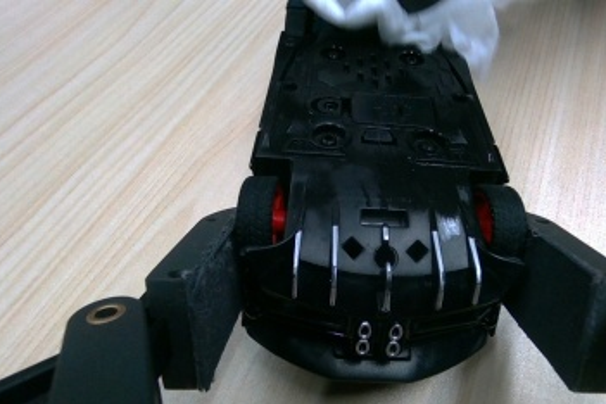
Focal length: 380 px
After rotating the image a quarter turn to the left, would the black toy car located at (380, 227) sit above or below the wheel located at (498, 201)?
below
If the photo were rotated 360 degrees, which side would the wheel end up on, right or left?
right
